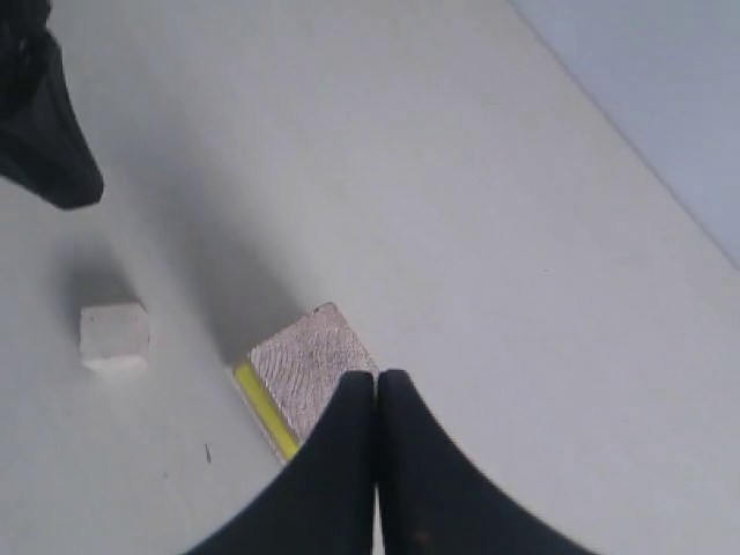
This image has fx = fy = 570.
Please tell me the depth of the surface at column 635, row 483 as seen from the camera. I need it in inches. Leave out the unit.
18.2
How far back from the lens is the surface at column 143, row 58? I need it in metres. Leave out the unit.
0.552
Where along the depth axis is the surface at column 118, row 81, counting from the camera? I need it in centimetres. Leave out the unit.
54.0
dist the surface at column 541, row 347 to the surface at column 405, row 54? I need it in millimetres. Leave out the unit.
324
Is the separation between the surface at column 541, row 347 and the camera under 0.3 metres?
No
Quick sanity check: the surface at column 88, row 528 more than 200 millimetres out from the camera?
Yes
